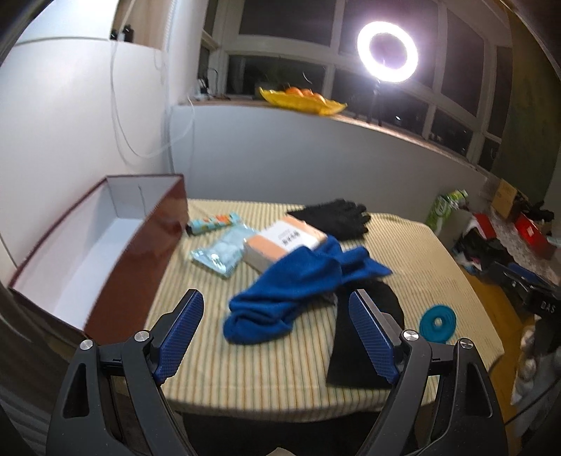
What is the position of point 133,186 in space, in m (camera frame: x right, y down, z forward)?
(-0.276, -0.089, 0.344)

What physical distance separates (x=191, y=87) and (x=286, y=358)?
3.122 ft

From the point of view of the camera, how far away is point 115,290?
0.525 feet

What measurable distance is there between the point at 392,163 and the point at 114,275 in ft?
2.821

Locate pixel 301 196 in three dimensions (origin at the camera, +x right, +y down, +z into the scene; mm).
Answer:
(88, -133, 778)

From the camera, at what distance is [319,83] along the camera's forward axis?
112.6 cm

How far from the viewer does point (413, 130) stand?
1323mm

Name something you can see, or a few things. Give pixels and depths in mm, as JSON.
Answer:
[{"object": "striped tabletop", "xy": [414, 253], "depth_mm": 415}, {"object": "small colourful tube", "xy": [210, 225], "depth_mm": 380}, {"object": "black pouch", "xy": [349, 356], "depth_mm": 208}, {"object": "pale blue wrapped pack", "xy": [221, 253], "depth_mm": 328}, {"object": "black glove", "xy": [333, 218], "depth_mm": 436}, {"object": "white label", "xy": [284, 242], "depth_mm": 313}]

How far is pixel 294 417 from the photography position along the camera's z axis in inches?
6.56

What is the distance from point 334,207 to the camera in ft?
1.562

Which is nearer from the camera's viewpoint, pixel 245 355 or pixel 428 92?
pixel 245 355

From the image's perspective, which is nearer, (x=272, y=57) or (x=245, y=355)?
(x=245, y=355)

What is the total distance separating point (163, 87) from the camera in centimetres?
48.2

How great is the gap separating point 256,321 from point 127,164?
0.468 meters

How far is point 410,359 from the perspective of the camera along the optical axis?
2.24 inches

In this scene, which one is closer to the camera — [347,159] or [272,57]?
[347,159]

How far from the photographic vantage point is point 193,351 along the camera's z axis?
0.207m

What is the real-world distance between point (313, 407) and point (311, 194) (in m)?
0.693
